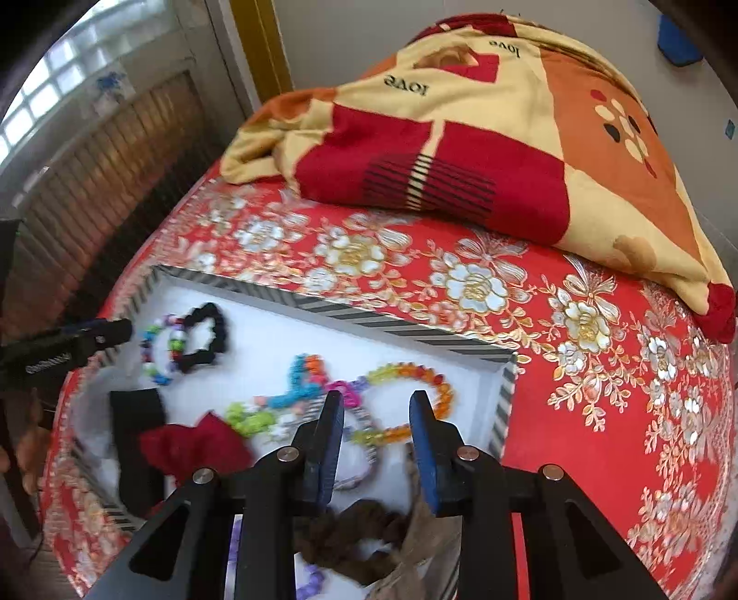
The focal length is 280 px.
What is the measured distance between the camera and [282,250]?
0.259 metres

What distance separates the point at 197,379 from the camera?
20.1 cm

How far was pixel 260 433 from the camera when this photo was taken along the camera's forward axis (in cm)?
17.7

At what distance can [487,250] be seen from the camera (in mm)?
236

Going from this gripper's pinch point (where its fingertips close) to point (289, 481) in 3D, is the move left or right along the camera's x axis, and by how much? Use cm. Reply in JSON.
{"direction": "left", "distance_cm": 2.4}

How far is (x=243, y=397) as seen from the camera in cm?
19.2

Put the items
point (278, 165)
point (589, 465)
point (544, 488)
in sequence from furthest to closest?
point (278, 165)
point (589, 465)
point (544, 488)

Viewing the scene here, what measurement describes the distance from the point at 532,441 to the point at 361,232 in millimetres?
227

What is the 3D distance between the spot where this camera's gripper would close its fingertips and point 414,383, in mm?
63

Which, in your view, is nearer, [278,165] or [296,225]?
[296,225]

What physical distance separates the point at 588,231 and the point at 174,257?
448 millimetres

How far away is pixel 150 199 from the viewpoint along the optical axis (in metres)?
0.372

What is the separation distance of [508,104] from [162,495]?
1.626ft

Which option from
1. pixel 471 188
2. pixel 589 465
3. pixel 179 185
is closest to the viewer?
pixel 589 465

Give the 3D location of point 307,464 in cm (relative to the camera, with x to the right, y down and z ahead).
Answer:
(-1.9, 4.1, 7.6)

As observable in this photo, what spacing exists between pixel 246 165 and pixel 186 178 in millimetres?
241

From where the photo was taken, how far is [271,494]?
2.38 inches

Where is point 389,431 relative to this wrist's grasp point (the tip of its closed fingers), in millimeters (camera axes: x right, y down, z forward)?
(10, 29, 39)

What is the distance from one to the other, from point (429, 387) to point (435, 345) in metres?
0.029

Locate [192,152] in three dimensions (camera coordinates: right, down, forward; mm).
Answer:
(-365, -354, 411)

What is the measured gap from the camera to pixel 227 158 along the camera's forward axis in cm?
32.1

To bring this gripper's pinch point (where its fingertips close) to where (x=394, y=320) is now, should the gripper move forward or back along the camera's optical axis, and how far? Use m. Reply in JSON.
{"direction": "forward", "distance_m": 0.044}

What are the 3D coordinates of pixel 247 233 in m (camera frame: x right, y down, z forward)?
(-0.136, -0.102, 0.278)

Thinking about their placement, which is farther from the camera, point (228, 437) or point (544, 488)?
point (228, 437)

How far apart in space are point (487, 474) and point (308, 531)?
0.117 metres

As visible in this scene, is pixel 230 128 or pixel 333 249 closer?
pixel 333 249

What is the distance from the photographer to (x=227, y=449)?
157mm
